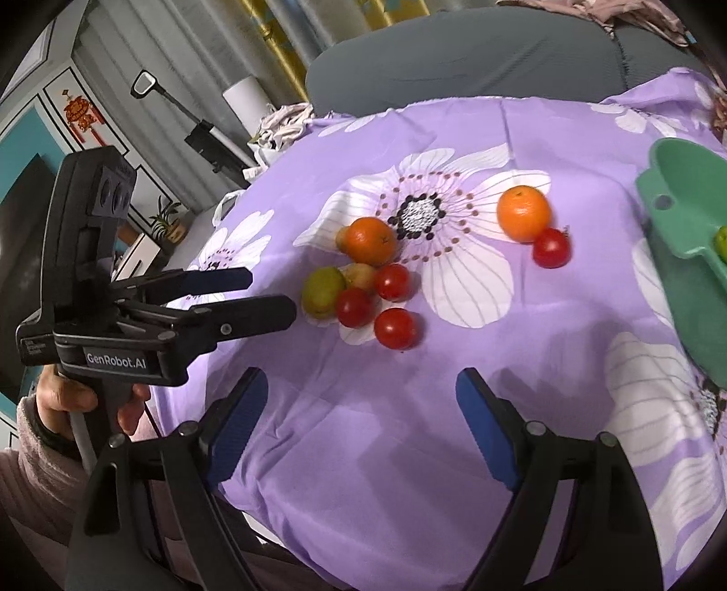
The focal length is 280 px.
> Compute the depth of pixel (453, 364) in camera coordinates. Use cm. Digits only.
16.3
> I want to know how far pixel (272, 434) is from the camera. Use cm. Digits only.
15.9
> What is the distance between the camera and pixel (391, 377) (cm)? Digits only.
17.4
